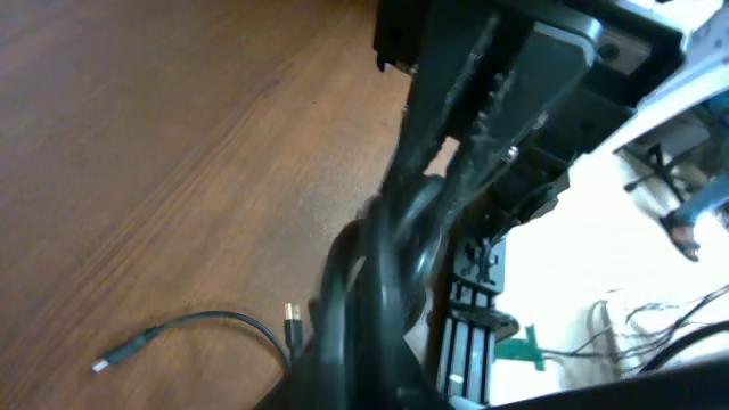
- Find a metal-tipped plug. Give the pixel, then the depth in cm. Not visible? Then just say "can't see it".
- (122, 352), 32 cm
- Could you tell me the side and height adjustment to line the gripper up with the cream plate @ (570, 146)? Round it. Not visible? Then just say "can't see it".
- can't see it
